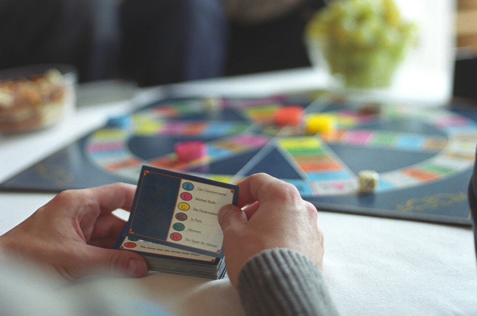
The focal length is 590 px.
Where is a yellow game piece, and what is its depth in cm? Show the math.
Location: (320, 123)
Edge pixels: (305, 123), (335, 122)
Size in the image = √((335 - 305)² + (123 - 122)²) = 30 px
True size ≈ 3.9 cm
Distance = focal length · true size / size in the image = 590 · 3.9 / 30 = 76.7 cm
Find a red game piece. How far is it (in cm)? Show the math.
Location: (190, 150)
Edge pixels: (174, 151), (206, 149)
Size in the image = √((206 - 174)² + (151 - 149)²) = 32 px
True size ≈ 3.5 cm
Distance = focal length · true size / size in the image = 590 · 3.5 / 32 = 64.5 cm
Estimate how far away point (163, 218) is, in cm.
42.9
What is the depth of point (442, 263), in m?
0.434
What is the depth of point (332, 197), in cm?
53.2
